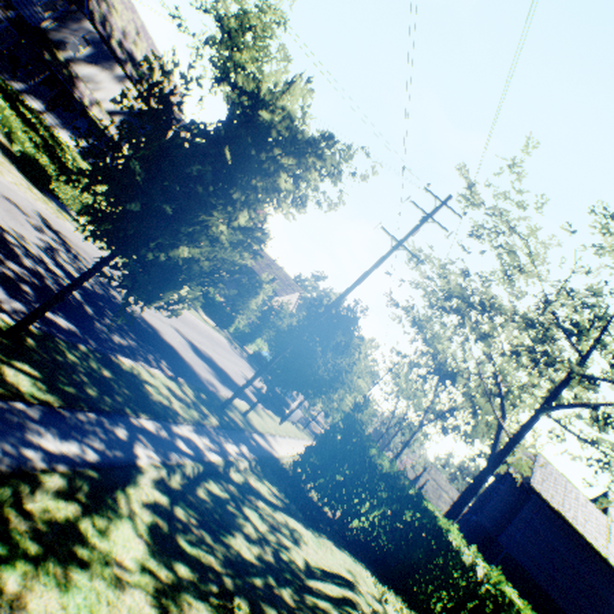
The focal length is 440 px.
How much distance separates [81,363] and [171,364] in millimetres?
6622

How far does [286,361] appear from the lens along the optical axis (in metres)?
18.1

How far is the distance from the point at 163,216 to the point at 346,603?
8700mm

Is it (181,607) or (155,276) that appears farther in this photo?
(155,276)

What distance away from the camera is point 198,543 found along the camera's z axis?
7.54 meters

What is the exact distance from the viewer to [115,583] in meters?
5.32

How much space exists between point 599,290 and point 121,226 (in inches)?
500

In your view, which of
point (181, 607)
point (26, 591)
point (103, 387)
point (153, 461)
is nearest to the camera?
point (26, 591)

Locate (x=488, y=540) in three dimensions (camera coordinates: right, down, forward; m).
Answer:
(10.12, 12.79, 23.92)

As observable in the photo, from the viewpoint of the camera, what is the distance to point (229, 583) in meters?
7.20

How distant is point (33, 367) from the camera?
7.35 m

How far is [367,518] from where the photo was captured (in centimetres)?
1587

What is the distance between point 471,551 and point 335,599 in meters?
8.59

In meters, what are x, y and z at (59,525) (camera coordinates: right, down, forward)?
(-2.69, 2.39, 5.33)

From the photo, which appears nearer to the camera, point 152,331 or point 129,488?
point 129,488

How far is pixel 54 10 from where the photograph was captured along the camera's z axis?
2865 cm

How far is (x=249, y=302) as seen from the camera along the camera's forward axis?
36.6m

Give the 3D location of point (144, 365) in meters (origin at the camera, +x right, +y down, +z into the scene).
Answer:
(-4.24, 1.51, 12.32)

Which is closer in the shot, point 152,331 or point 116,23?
point 152,331

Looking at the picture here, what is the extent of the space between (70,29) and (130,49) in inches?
221

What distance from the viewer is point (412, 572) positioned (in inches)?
599

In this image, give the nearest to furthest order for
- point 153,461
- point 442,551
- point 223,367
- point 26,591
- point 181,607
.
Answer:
point 26,591
point 181,607
point 153,461
point 442,551
point 223,367

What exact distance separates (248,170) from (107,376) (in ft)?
17.5
